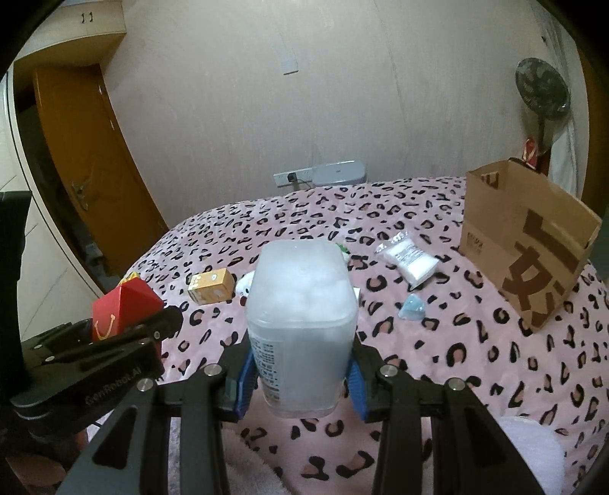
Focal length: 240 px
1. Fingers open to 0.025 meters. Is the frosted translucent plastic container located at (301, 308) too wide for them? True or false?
true
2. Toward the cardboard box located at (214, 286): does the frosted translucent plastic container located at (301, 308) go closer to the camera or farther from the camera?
farther
